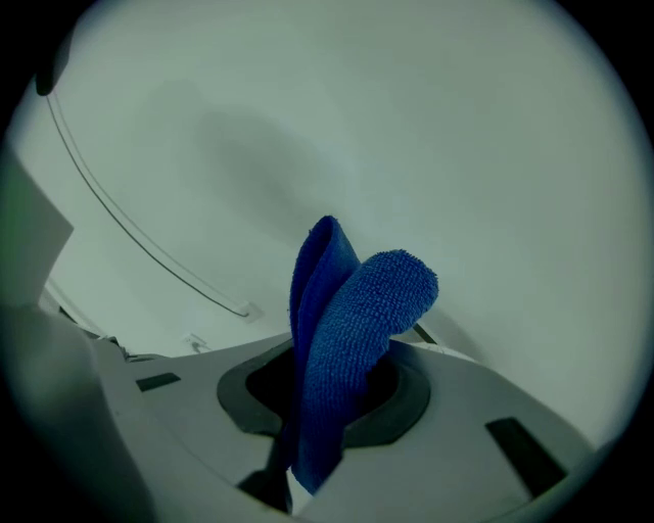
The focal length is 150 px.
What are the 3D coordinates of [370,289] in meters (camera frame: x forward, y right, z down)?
(0.068, 0.019, 0.014)

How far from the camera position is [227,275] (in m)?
0.465

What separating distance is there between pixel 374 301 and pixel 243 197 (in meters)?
0.445

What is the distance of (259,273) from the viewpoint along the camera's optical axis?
50.6 cm

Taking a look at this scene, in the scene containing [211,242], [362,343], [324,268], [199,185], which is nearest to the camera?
[362,343]

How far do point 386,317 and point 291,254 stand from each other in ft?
1.582

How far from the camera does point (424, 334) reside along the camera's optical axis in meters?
0.558

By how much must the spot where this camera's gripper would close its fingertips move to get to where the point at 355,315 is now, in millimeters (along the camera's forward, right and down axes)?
(-41, 19, -28)

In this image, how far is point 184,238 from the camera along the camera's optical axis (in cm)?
35.4

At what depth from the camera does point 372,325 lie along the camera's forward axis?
63 mm

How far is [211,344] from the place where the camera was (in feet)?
1.891

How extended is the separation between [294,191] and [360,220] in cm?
25.5

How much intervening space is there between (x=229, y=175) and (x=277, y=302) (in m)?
0.476

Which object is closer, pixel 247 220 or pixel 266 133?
pixel 266 133

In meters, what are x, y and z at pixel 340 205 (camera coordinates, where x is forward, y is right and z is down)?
(0.498, 0.044, -0.179)

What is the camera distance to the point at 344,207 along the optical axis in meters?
0.508

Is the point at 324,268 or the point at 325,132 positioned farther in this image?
the point at 325,132

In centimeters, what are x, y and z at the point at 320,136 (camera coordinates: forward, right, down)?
(36.9, -2.0, -34.8)

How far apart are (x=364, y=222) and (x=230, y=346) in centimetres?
83.3

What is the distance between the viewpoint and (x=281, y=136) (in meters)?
0.336

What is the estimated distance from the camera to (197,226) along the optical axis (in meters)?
0.358

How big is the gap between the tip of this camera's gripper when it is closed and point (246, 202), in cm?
41.5

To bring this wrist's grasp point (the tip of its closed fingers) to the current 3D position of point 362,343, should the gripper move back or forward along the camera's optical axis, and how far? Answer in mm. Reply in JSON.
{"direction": "back", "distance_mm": 45}

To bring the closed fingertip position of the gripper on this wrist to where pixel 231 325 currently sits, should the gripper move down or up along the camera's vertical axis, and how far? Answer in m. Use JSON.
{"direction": "down", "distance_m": 0.228}

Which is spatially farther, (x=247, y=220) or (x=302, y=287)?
(x=247, y=220)

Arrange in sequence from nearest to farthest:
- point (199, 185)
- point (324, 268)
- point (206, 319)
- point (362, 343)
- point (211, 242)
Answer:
point (362, 343)
point (324, 268)
point (199, 185)
point (211, 242)
point (206, 319)

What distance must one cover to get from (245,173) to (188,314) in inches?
22.46
